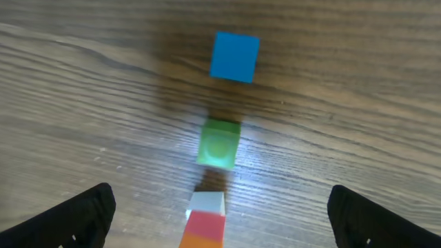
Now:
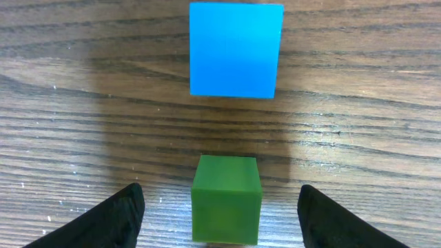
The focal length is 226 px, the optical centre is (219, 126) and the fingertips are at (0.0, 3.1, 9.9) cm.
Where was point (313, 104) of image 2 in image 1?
[277, 95]
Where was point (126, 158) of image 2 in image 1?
[162, 115]
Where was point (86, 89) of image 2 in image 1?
[148, 68]
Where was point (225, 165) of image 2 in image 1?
[221, 124]
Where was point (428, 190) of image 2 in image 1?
[343, 161]
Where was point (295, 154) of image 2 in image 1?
[264, 126]
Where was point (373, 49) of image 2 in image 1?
[312, 69]
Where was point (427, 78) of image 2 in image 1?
[343, 89]
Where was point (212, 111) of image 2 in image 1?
[218, 92]
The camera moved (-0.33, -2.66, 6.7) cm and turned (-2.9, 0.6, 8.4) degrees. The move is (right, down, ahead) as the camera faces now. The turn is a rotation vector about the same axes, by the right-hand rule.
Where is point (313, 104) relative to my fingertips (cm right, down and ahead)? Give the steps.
Match in image 1: (277, 95)
Lens distortion: small
Corrected for the turn = (277, 95) rotated by (2.9, -0.6, -8.4) degrees = (269, 75)
Parallax in x = 269 − 313 = -44 px
Pixels from centre = 269 − 219 = 50 px
Depth = (focal length × move right − pixels from centre × move ahead) / parallax = (226 × (-0.33) − 50 × 6.7) / (-44) = (-74.58 − 335) / (-44) = -409.58 / (-44) = 9.3 cm
Right of the camera = (x − centre x) × depth / focal length = (313 − 219) × 9.3 / 226 = 3.9 cm
Down from the camera = (y − centre y) × depth / focal length = (104 − 126) × 9.3 / 226 = -0.9 cm
From the fingertips = (right, down, depth) − fingertips = (3.9, -0.9, 9.3) − (0.0, 3.1, 9.9) = (3.9, -4.0, -0.6) cm
If I closed now, would that point be between the fingertips? no
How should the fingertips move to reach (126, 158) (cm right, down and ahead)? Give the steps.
Match in image 1: (162, 115)
Lens distortion: small
Corrected for the turn = (162, 115) rotated by (2.9, -0.6, -8.4) degrees = (157, 112)
Parallax in y = 112 − 158 = -46 px
Pixels from centre = 112 − 126 = -14 px
Depth = (focal length × move down − pixels from centre × move ahead) / parallax = (226 × (-2.66) − (-14) × 6.7) / (-46) = (-601.16 − (-93.8)) / (-46) = -507.36 / (-46) = 11.0 cm
Right of the camera = (x − centre x) × depth / focal length = (126 − 219) × 11.0 / 226 = -4.5 cm
Down from the camera = (y − centre y) × depth / focal length = (158 − 126) × 11.0 / 226 = 1.6 cm
From the fingertips = (right, down, depth) − fingertips = (-4.5, 1.6, 11.0) − (0.0, 3.1, 9.9) = (-4.5, -1.5, 1.1) cm
If I closed now, would that point be between the fingertips? no
